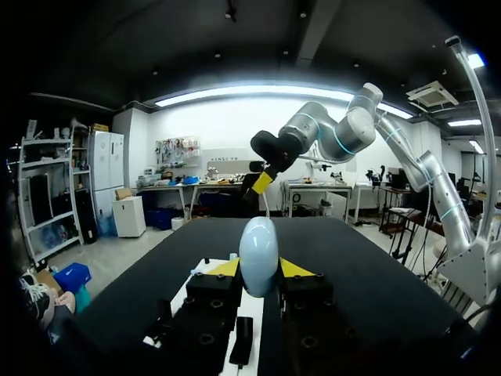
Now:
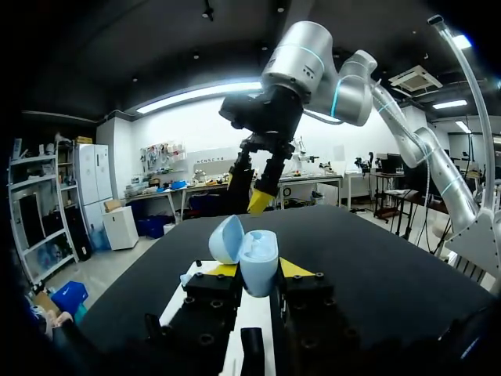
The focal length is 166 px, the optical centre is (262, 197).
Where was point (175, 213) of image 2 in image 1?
[185, 207]
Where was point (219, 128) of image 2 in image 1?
[236, 127]
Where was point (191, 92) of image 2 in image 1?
[211, 90]
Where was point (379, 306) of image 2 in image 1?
[358, 317]
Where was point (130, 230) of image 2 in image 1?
[138, 220]
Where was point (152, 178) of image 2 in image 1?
[165, 171]
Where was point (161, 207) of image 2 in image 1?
[171, 201]
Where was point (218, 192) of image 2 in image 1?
[228, 191]
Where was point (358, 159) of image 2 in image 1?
[370, 171]
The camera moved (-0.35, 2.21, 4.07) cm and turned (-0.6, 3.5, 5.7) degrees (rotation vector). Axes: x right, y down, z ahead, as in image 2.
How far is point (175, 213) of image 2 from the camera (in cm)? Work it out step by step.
Match in image 1: (185, 207)
Lens distortion: too large to triangulate
Depth ≈ 255.1 cm
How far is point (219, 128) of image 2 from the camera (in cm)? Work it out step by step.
Match in image 1: (236, 127)
Lens distortion: too large to triangulate
Depth ≈ 293.3 cm
